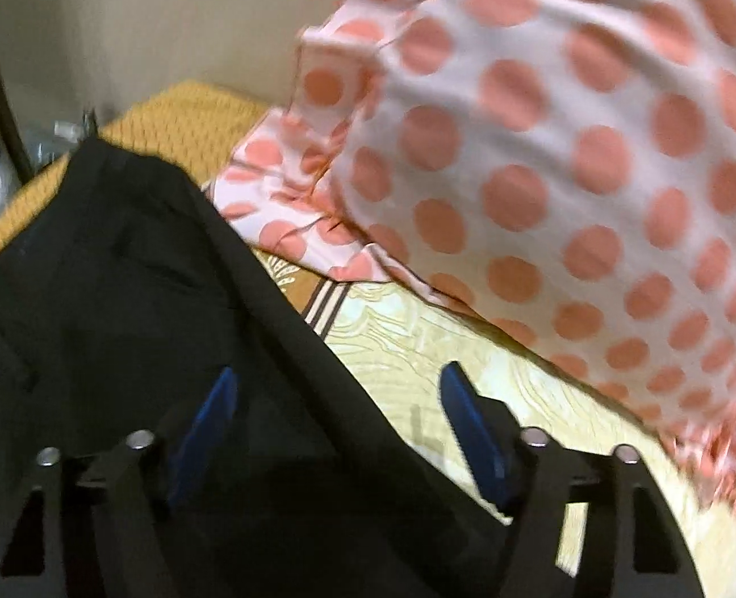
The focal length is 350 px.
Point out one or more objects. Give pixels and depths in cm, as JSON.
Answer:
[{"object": "pants", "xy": [115, 307], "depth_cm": 12.8}]

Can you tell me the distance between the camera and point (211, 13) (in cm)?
21.9

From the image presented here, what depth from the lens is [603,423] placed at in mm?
184

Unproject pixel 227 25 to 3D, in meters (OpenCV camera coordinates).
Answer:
(-0.125, -0.252, 0.227)

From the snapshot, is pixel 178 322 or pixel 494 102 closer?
pixel 494 102

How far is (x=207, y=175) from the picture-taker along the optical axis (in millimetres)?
196

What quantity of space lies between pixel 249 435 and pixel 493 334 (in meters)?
0.143

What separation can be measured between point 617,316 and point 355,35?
19.9 cm

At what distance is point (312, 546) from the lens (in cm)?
10.9

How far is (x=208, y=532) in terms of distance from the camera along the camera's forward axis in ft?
0.334

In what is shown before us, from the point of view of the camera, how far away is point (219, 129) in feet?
0.722

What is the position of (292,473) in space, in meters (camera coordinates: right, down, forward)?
(-0.029, 0.070, 0.124)

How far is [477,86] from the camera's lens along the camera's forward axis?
0.110m

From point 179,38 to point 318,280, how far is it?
1.038 ft

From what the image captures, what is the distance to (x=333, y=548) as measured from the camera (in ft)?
0.362

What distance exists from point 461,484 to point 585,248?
0.401ft

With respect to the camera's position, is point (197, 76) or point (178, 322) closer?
point (178, 322)
